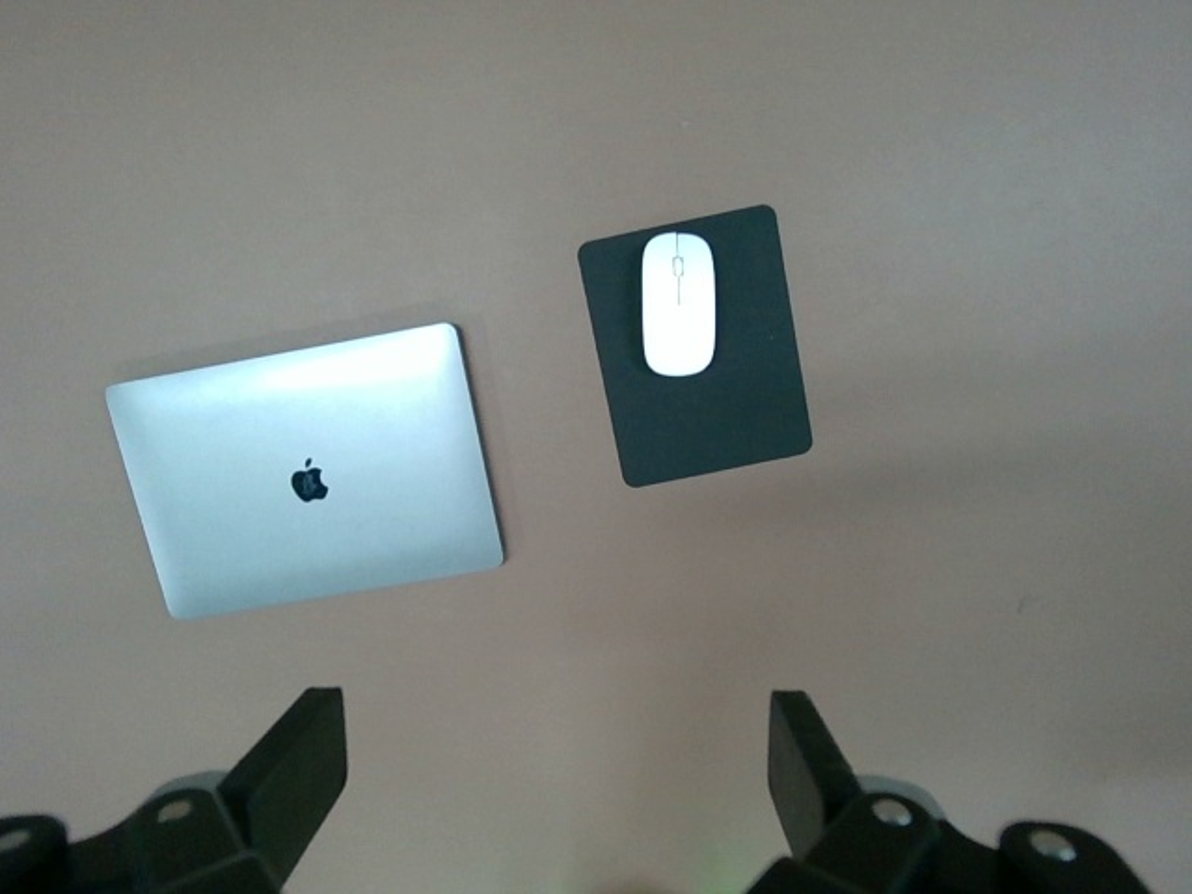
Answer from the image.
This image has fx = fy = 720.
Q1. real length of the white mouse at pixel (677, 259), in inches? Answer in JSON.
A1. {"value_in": 4.4}

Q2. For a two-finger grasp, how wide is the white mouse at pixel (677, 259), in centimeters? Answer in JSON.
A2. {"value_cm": 5.6}

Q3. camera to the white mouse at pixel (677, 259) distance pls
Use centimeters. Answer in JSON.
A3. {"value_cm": 56.6}

